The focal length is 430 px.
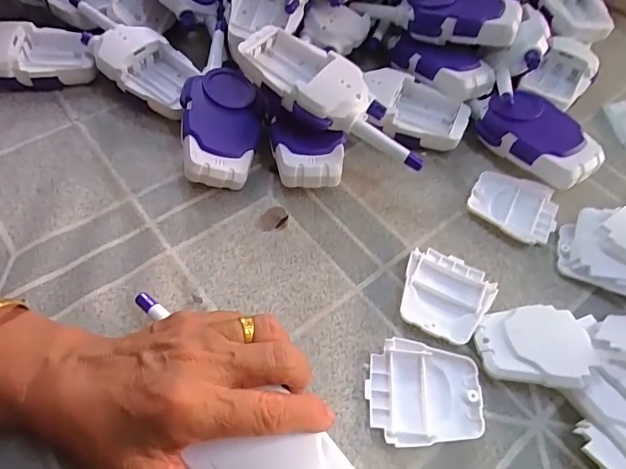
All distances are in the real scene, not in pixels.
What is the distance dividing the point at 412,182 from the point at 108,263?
24.2 centimetres

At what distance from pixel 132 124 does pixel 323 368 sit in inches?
10.51

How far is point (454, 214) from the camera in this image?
0.345 meters

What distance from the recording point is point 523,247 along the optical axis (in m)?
0.329

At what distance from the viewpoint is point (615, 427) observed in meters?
0.239

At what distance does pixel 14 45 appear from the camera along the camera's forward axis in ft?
1.211

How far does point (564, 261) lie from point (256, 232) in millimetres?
228

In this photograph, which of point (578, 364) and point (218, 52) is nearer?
point (578, 364)

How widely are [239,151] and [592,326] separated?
27.7cm

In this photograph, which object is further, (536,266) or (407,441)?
(536,266)

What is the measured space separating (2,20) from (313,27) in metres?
0.266

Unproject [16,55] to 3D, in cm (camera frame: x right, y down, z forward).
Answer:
(-24.9, -15.0, 36.5)

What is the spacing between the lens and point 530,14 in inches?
15.32

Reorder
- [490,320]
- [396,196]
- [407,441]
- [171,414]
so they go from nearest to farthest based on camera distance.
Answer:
[171,414] → [407,441] → [490,320] → [396,196]

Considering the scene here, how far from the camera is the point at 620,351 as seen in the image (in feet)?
0.840

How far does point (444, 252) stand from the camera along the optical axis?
0.328m

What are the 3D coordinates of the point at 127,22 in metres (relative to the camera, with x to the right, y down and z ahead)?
(-0.164, -0.188, 0.385)

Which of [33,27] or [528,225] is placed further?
[33,27]

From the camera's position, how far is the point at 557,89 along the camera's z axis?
1.285 feet

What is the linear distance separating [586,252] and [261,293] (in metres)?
0.234

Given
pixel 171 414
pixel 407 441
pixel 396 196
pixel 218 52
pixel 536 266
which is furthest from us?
pixel 218 52

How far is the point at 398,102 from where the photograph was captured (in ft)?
1.250

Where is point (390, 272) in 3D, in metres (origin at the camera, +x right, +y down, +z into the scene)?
(0.056, 0.028, 0.317)
